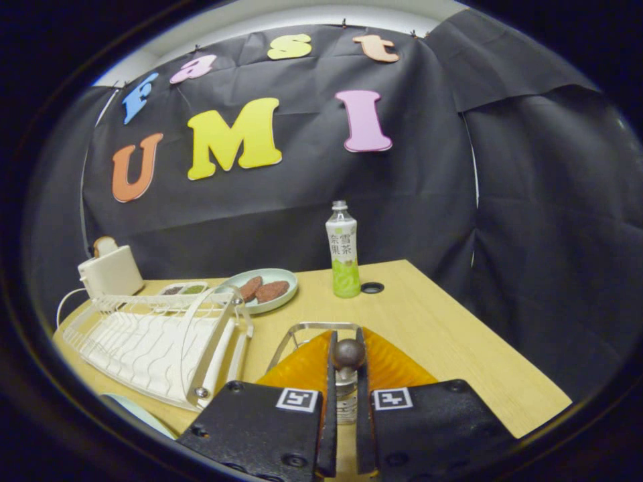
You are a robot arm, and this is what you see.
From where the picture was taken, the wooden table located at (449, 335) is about 0.25m away.
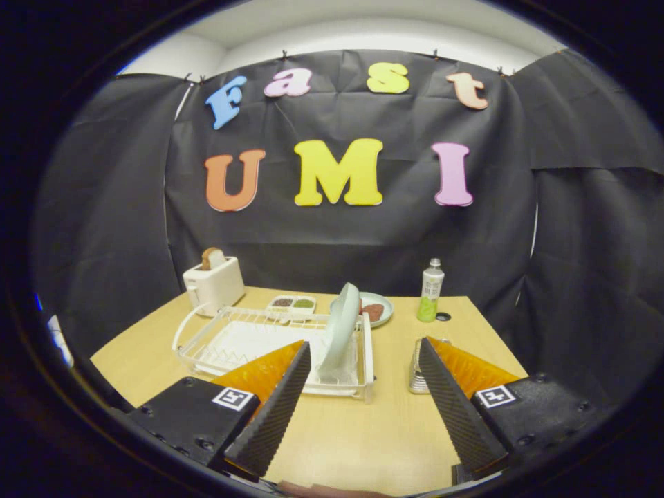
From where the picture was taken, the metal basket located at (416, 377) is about 0.32m away.
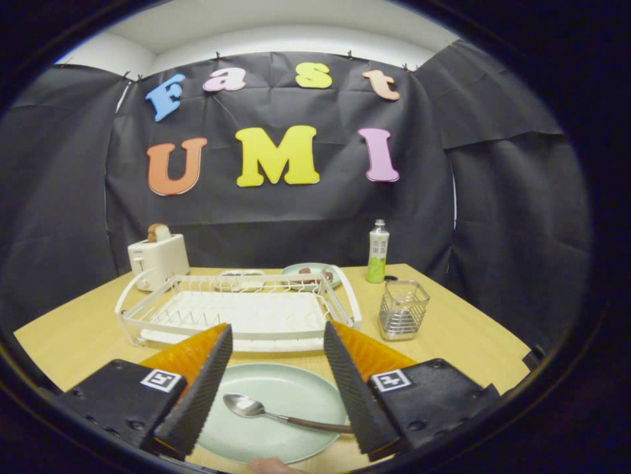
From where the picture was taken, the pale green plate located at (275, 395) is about 0.20m away.
